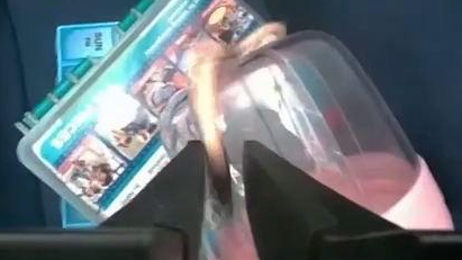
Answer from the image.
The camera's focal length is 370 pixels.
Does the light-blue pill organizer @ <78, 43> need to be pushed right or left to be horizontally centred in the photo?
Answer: right
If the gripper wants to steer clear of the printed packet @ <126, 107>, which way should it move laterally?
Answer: right
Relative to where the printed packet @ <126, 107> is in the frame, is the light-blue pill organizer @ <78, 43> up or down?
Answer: up
